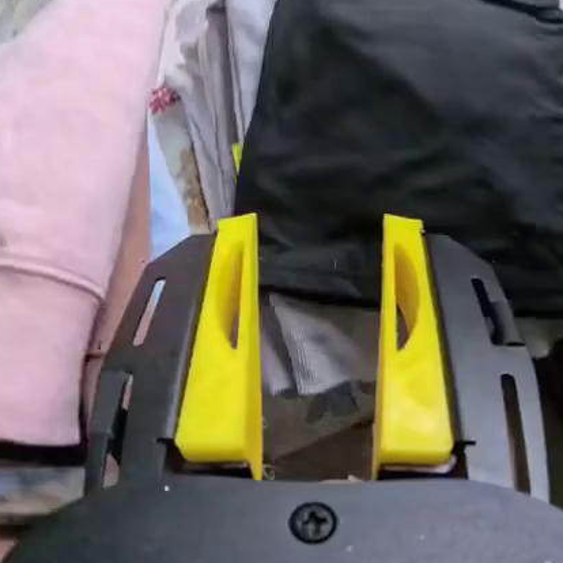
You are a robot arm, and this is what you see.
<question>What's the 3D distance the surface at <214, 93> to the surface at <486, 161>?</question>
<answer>About 23.1 centimetres.</answer>
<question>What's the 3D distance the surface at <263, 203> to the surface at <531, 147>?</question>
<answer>About 19.7 centimetres.</answer>
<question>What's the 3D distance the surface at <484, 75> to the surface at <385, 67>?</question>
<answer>About 7.4 centimetres.</answer>
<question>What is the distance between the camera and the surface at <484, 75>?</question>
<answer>It's 22.0 centimetres away.</answer>
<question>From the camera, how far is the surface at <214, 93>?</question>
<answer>It's about 30.5 centimetres away.</answer>
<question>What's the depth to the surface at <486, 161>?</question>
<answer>Close to 22.4 centimetres.</answer>
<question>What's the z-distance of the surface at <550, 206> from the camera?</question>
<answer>Roughly 21.6 centimetres from the viewpoint.</answer>
